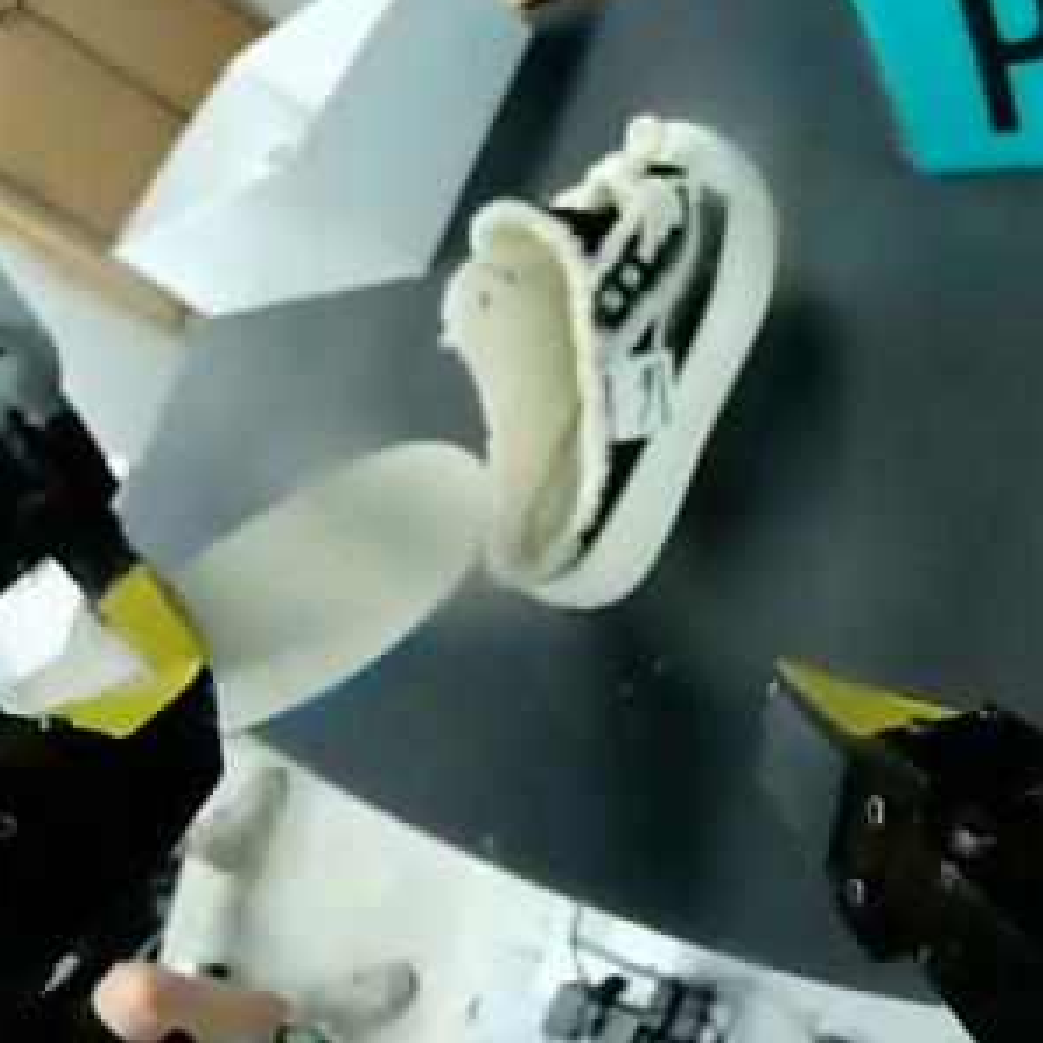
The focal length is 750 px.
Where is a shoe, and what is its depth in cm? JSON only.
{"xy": [607, 344], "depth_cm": 29.3}
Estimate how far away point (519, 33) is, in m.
0.63
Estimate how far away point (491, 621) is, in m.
0.37
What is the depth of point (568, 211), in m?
0.33
